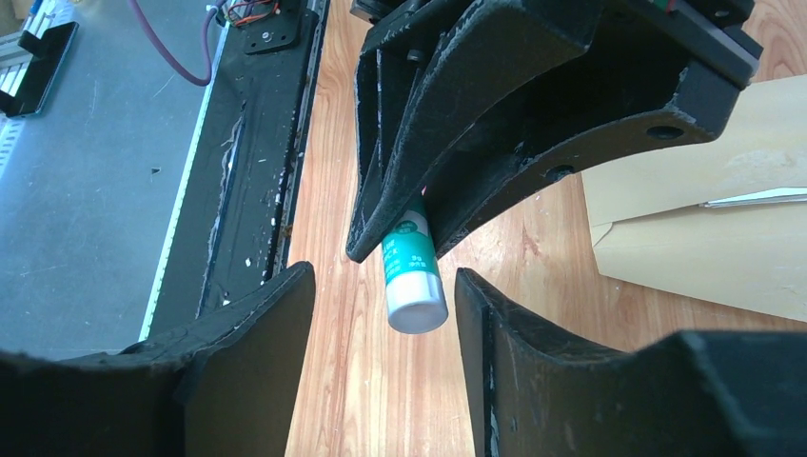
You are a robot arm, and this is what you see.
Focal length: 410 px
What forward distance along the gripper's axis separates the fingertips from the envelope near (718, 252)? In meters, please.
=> 0.07 m forward.
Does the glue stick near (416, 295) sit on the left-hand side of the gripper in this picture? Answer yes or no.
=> no
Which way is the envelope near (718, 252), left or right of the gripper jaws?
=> Confirmed: right.
